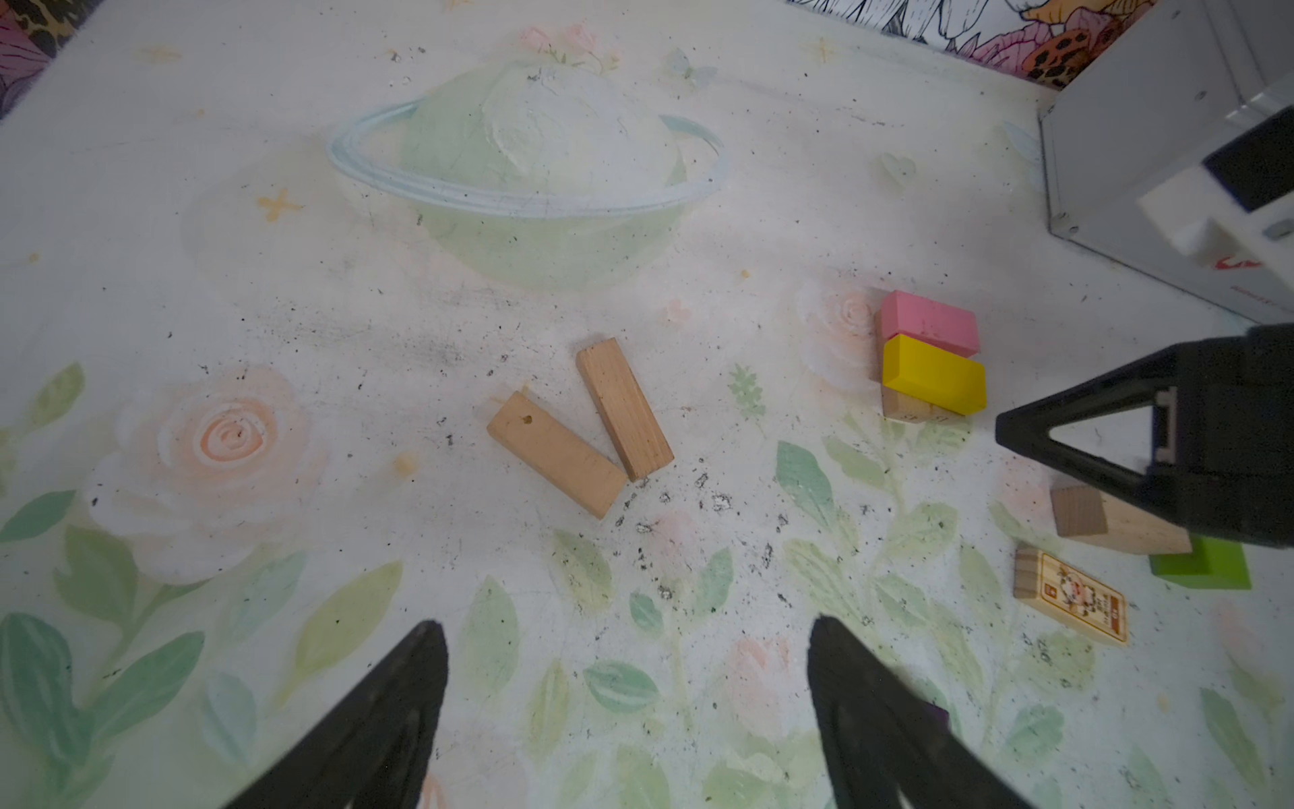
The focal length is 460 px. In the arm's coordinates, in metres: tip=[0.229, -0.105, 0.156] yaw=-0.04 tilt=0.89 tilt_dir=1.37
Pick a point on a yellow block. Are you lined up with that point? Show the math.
Yellow block: pixel (923, 372)
Spot straight below the gripper: (570, 622)
Gap right in the image ≈ 0.210 m
Gap up in the image ≈ 0.129 m
Image right, in the arm's axes = (cos(yaw), sin(yaw)) = (cos(-0.04), sin(-0.04)) = (0.999, -0.040)
Image up, in the arm's axes = (-sin(yaw), cos(yaw)) = (0.040, 0.999)
Move = gap right · image right + gap up · image up = 0.210 · (0.999, -0.040) + 0.129 · (0.040, 0.999) = (0.215, 0.120) m
New position = tip + move = (0.229, -0.105) + (0.215, 0.120) = (0.444, 0.015) m
Length of the move = √(0.215² + 0.120²) = 0.246 m
Lined up (within 0.02 m)? 0.246 ≥ 0.02, so no
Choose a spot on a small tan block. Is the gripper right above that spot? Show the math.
Small tan block: pixel (523, 428)
Spot straight below the gripper: (570, 622)
Gap right in the image ≈ -0.030 m
Gap up in the image ≈ 0.087 m
Image right, in the arm's axes = (cos(yaw), sin(yaw)) = (cos(-0.04), sin(-0.04)) = (0.999, -0.040)
Image up, in the arm's axes = (-sin(yaw), cos(yaw)) = (0.040, 0.999)
Move = gap right · image right + gap up · image up = -0.030 · (0.999, -0.040) + 0.087 · (0.040, 0.999) = (-0.026, 0.088) m
New position = tip + move = (0.229, -0.105) + (-0.026, 0.088) = (0.203, -0.017) m
Length of the move = √((-0.026)² + 0.088²) = 0.092 m
Lined up (within 0.02 m)? 0.092 ≥ 0.02, so no
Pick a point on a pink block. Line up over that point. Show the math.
Pink block: pixel (937, 324)
Spot straight below the gripper: (570, 622)
Gap right in the image ≈ 0.230 m
Gap up in the image ≈ 0.162 m
Image right, in the arm's axes = (cos(yaw), sin(yaw)) = (cos(-0.04), sin(-0.04)) = (0.999, -0.040)
Image up, in the arm's axes = (-sin(yaw), cos(yaw)) = (0.040, 0.999)
Move = gap right · image right + gap up · image up = 0.230 · (0.999, -0.040) + 0.162 · (0.040, 0.999) = (0.236, 0.153) m
New position = tip + move = (0.229, -0.105) + (0.236, 0.153) = (0.465, 0.048) m
Length of the move = √(0.236² + 0.153²) = 0.281 m
Lined up already (within 0.02 m)? 0.281 ≥ 0.02, so no
